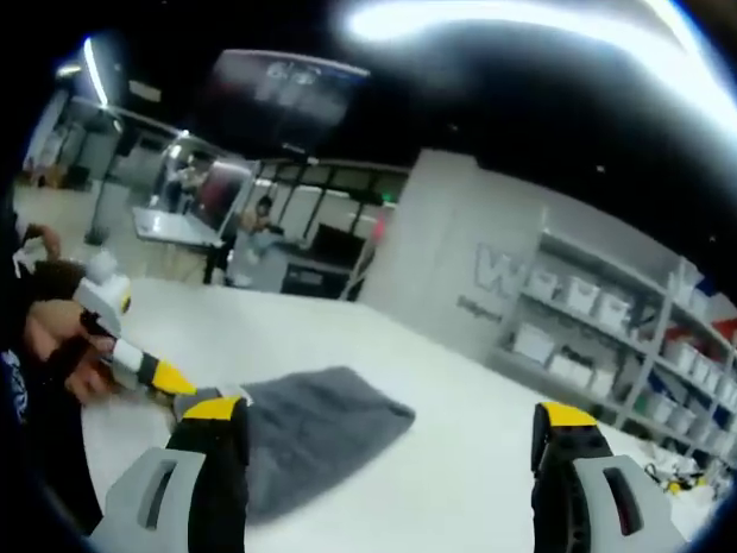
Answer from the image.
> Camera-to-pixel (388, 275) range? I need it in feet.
10.3 feet
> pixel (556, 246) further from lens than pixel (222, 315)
yes
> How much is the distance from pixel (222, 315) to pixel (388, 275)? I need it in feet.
8.8 feet
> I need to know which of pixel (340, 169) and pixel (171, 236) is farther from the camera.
pixel (340, 169)
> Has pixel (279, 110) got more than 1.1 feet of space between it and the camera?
yes
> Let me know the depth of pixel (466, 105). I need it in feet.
7.6 feet
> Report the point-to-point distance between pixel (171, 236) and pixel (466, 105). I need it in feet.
10.2 feet
